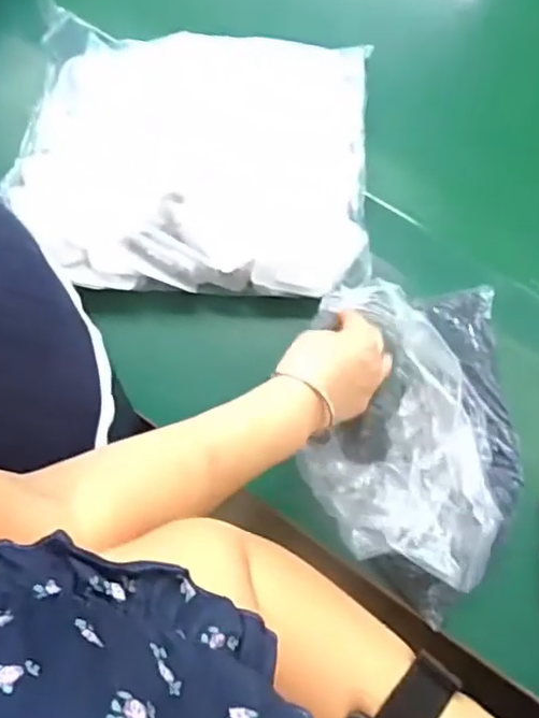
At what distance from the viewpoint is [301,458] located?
0.54m

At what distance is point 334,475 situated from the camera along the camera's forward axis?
1.762ft

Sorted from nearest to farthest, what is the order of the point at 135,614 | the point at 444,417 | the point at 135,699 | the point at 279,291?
the point at 135,699 < the point at 135,614 < the point at 444,417 < the point at 279,291

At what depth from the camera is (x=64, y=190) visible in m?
0.59

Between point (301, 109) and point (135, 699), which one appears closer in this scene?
point (135, 699)

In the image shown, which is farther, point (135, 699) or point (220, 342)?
point (220, 342)

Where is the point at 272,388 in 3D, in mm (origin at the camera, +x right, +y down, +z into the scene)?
(2, 21, 468)

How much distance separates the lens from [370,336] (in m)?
0.51

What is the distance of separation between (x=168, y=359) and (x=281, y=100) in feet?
0.85

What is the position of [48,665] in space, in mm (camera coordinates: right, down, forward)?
(-57, 80, 169)

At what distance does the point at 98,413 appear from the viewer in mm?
497

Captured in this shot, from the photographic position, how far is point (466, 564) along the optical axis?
0.47 m

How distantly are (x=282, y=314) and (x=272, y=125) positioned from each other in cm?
17.3

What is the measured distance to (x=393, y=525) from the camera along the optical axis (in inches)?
19.88

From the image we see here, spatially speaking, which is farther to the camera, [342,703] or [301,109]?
[301,109]

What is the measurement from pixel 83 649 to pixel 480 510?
35.9 centimetres

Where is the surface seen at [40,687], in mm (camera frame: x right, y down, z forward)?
(-57, 82, 162)

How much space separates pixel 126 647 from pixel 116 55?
21.04 inches

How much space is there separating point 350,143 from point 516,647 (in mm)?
481

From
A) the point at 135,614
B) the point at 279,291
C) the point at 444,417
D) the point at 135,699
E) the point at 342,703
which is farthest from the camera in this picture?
the point at 279,291

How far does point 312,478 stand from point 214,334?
0.17m

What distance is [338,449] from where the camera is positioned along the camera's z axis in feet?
1.81

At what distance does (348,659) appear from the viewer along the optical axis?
1.002 ft
